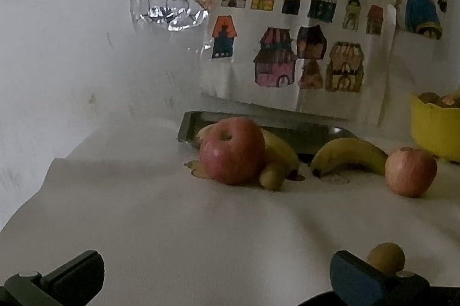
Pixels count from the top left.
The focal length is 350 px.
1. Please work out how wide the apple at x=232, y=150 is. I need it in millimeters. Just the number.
66
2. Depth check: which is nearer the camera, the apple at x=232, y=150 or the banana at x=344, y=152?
apple
